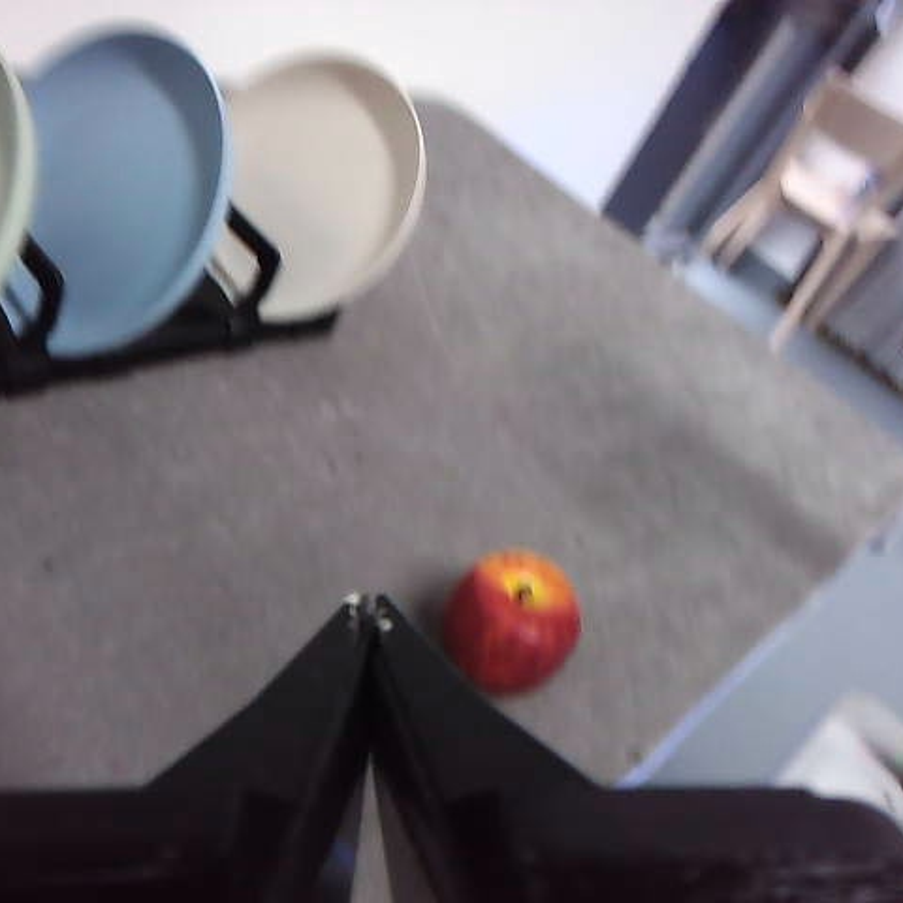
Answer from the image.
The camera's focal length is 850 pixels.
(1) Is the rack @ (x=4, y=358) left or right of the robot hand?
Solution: Left.
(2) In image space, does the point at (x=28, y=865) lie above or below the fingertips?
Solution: Below.
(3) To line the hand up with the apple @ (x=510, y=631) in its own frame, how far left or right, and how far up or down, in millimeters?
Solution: 72 mm to the right and 163 mm down.
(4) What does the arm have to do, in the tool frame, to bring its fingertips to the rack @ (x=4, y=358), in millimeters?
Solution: 205 mm to the left, 48 mm down and 359 mm forward.
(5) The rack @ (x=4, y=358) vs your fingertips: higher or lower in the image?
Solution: Higher.
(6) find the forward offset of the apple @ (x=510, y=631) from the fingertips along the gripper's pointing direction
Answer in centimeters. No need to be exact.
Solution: 26 cm.
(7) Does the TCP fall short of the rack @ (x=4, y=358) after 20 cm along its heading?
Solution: Yes.
